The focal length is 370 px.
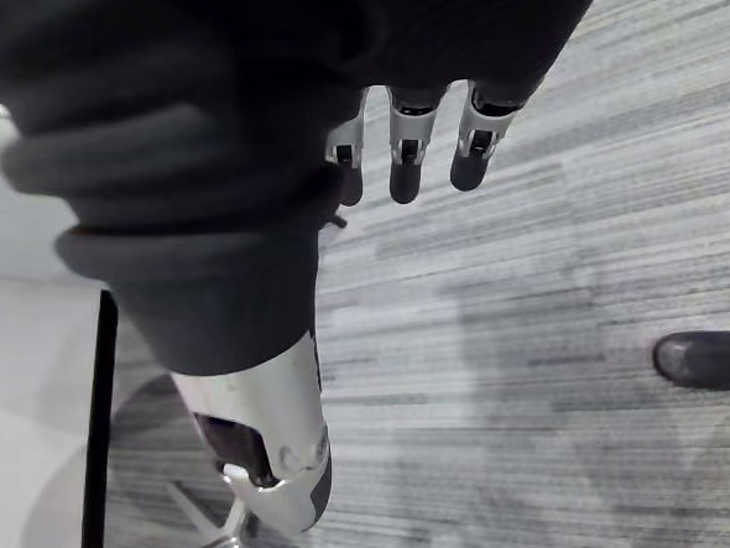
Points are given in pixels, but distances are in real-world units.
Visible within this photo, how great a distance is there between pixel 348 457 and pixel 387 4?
67.8 centimetres

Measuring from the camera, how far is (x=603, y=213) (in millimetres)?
542

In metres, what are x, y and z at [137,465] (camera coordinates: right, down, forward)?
(-0.527, 0.444, 0.833)

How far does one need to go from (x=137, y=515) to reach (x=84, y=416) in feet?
0.91

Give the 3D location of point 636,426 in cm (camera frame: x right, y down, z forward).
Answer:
(33.7, 19.0, 47.8)

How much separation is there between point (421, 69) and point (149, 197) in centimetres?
4.2

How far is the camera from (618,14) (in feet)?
1.92

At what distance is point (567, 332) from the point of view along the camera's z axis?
531 millimetres

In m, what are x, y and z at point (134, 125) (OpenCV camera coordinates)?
(-0.022, -0.014, 0.035)

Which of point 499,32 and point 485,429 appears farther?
point 485,429

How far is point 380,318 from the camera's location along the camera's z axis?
653 millimetres

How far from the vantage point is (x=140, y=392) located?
2.879 feet

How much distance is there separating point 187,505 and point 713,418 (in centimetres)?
86.3

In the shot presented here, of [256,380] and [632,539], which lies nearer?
[256,380]

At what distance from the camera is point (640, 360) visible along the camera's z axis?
1.609 feet

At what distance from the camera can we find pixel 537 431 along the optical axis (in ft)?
1.71

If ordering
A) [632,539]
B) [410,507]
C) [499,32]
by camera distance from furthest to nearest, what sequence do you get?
[410,507] > [632,539] > [499,32]

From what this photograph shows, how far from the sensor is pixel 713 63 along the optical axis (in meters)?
0.52

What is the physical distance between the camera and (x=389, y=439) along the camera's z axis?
60.4 centimetres

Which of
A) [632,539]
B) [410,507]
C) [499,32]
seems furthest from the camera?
[410,507]

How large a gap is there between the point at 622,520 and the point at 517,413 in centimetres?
16.2

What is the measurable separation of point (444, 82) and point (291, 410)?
0.07 m

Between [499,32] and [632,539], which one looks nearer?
[499,32]
